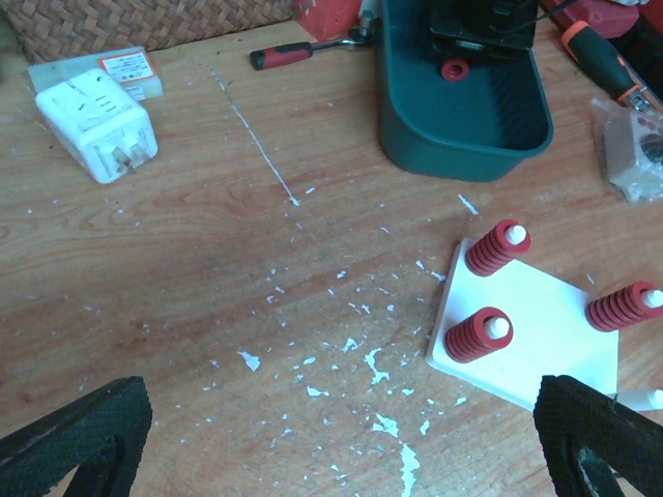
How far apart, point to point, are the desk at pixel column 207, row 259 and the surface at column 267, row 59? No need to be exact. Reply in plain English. Straight line: 22 cm.
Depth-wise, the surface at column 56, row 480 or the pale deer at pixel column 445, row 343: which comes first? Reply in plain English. I can't see the pale deer here.
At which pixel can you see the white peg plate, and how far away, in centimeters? column 549, row 342, 34 cm
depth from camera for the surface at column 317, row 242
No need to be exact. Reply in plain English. Around 35 cm.
